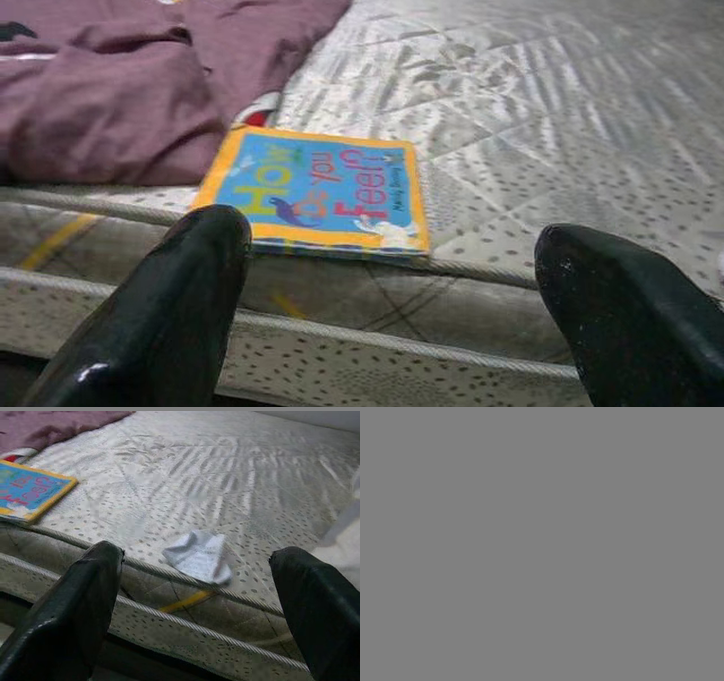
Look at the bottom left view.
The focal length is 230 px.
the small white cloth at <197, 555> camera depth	358 millimeters
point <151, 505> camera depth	475 millimeters
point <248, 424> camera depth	1091 millimeters
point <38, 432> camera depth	589 millimeters
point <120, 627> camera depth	441 millimeters
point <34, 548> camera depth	384 millimeters
